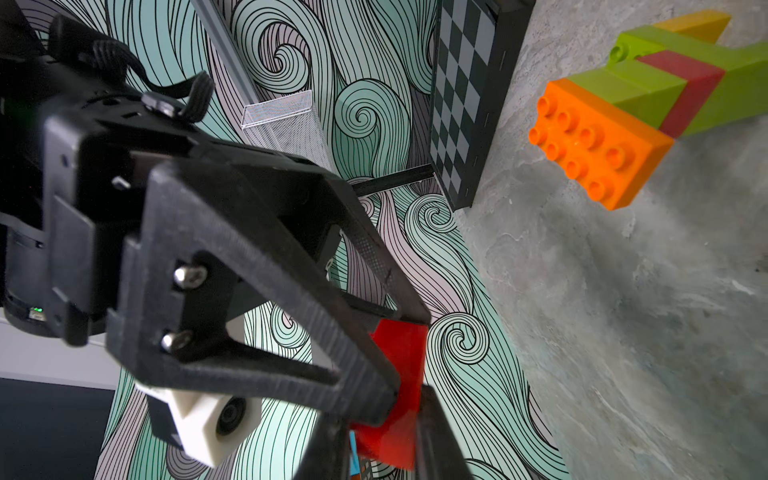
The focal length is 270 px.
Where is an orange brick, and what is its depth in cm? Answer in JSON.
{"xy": [606, 149], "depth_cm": 11.8}
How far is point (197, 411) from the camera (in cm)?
12.8
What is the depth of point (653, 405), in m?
0.269
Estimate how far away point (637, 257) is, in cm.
24.8
